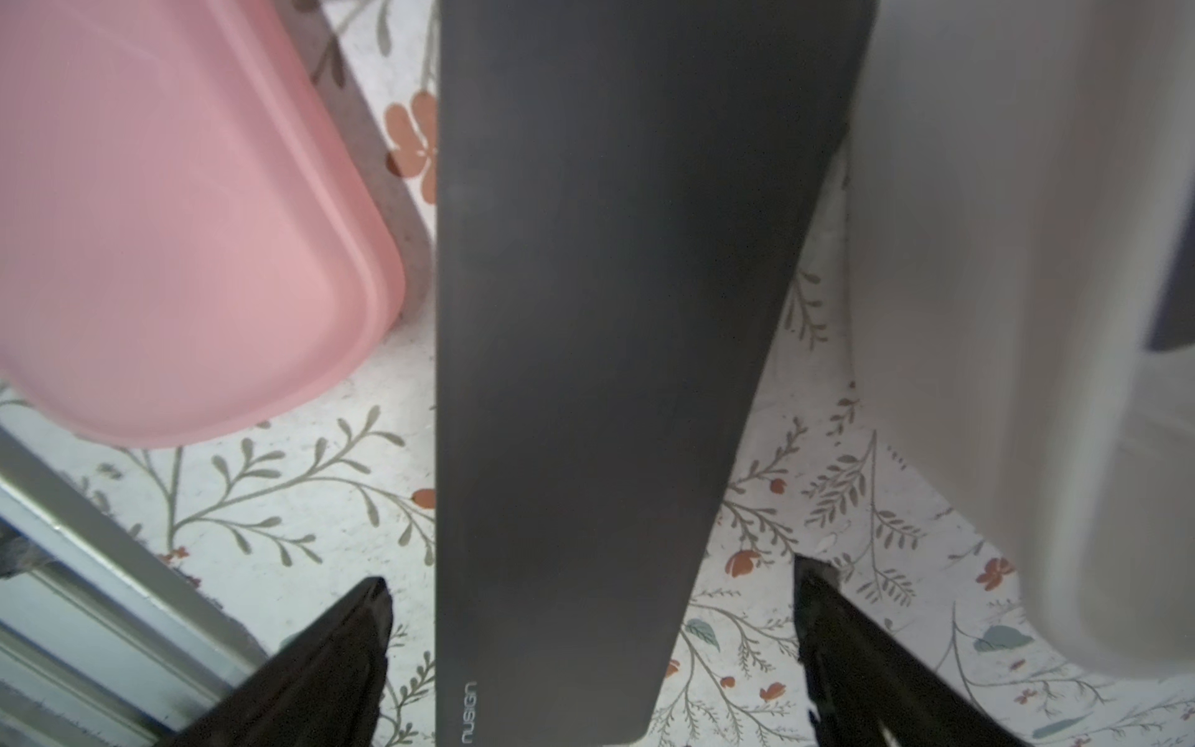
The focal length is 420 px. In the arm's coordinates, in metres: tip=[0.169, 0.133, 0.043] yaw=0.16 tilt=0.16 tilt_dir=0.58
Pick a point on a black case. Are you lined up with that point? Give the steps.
Black case: pixel (614, 309)
Spot straight below the gripper: (588, 566)
Gap right in the image ≈ 0.005 m
Gap up in the image ≈ 0.062 m
Image right, in the arm's axes = (cos(yaw), sin(yaw)) = (cos(0.16), sin(0.16)) = (0.987, 0.159)
Image up, in the arm's axes = (-sin(yaw), cos(yaw)) = (-0.159, 0.987)
Move = gap right × image right + gap up × image up = 0.005 × (0.987, 0.159) + 0.062 × (-0.159, 0.987) = (-0.005, 0.062) m
New position = tip + move = (0.169, 0.133) + (-0.005, 0.062) = (0.164, 0.195) m
Distance to move = √((-0.005)² + 0.062²) = 0.062 m
Lined up (within 0.02 m)? 0.062 ≥ 0.02, so no
